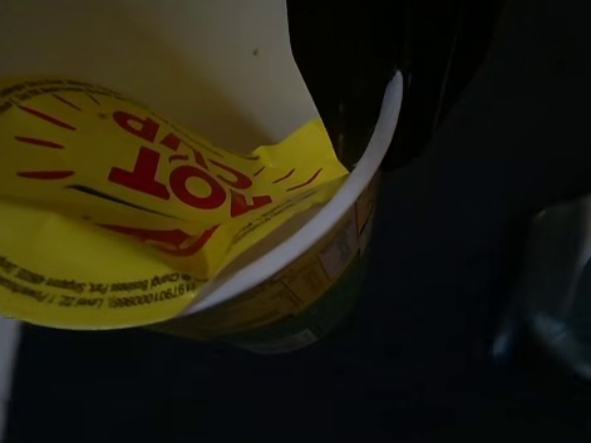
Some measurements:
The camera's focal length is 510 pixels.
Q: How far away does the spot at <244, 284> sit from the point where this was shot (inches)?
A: 2.8
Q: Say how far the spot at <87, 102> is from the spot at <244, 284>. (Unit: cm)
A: 6.2
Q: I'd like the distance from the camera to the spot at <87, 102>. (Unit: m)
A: 0.109
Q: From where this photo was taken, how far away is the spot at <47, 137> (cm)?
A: 9.7
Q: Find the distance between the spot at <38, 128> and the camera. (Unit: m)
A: 0.097
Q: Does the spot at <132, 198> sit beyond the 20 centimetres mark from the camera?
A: No.
